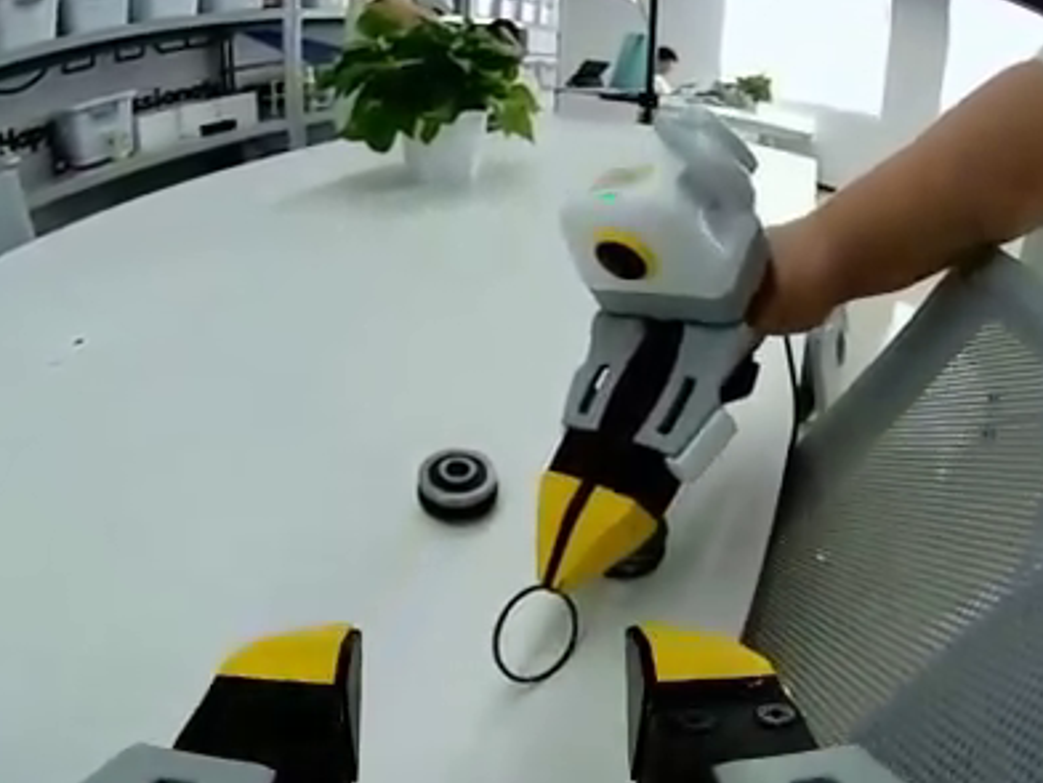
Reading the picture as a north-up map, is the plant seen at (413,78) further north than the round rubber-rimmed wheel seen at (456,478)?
yes

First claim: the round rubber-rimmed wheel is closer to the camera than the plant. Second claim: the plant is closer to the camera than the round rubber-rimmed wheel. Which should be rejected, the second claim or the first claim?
the second claim

